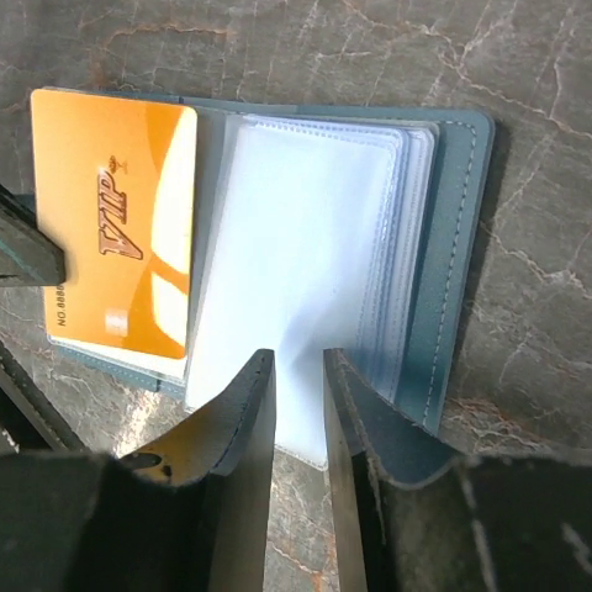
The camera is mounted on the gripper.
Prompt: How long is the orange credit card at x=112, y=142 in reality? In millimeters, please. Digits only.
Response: 83

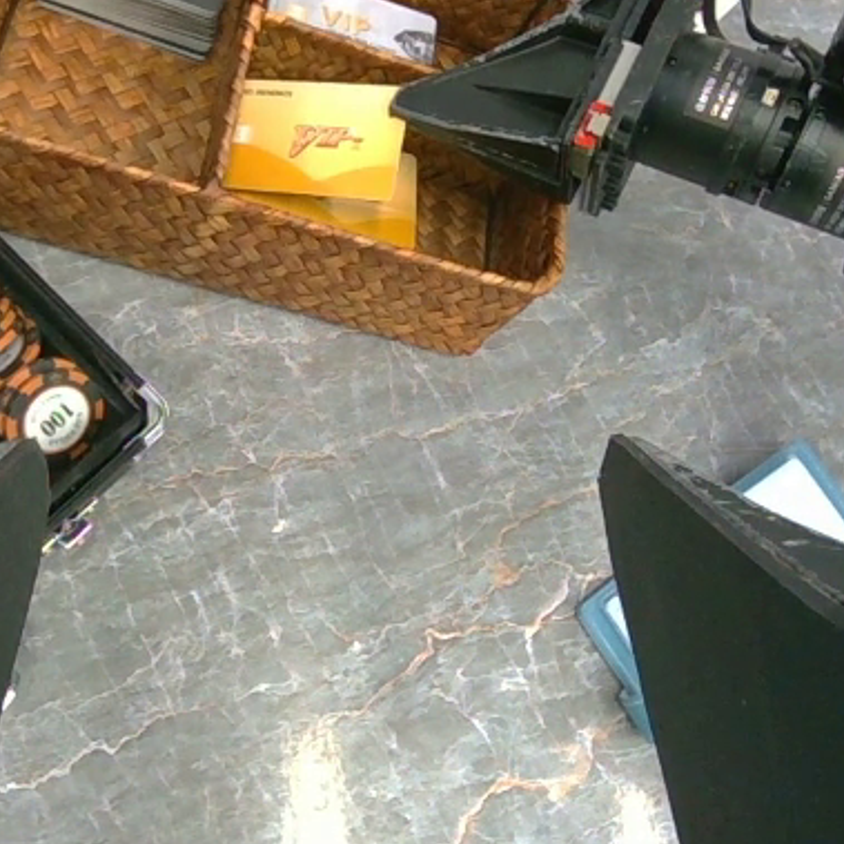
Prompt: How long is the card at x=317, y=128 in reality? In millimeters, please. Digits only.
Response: 71

